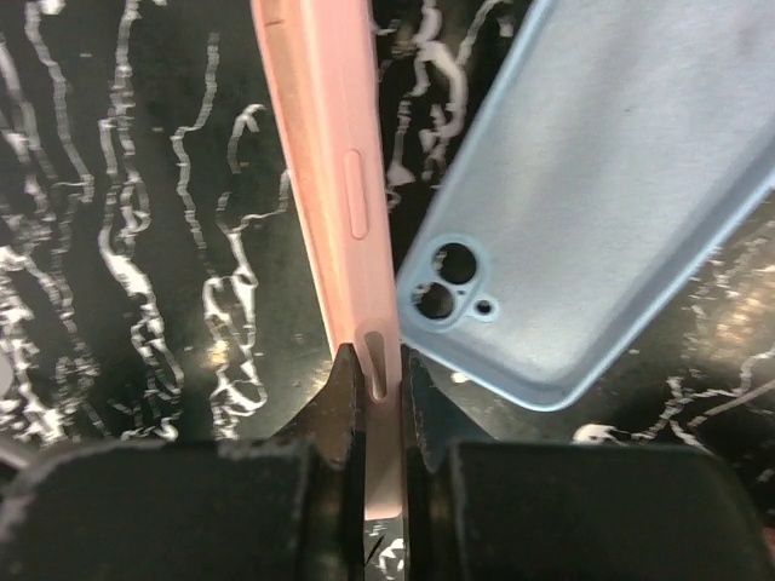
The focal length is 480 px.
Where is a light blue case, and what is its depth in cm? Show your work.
Location: (618, 151)
Edges: (478, 118), (721, 240)
Size in pixels = sqrt((721 - 478)^2 + (240 - 118)^2) = 272 px
Real size ≈ 8.1 cm
Depth = focal length * real size / size in pixels = 480 * 8.1 / 272 = 14.3 cm
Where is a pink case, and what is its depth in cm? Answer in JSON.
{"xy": [316, 41], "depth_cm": 8.4}
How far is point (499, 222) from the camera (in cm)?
15.5
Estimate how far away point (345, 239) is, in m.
0.098
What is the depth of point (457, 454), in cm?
4.0
